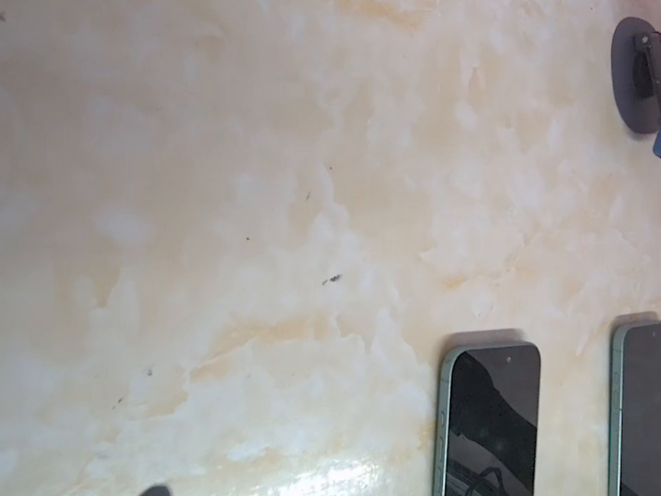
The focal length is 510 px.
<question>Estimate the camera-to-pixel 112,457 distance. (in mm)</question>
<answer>198 mm</answer>
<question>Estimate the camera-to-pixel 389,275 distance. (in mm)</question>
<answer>250 mm</answer>
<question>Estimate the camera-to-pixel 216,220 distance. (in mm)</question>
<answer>212 mm</answer>
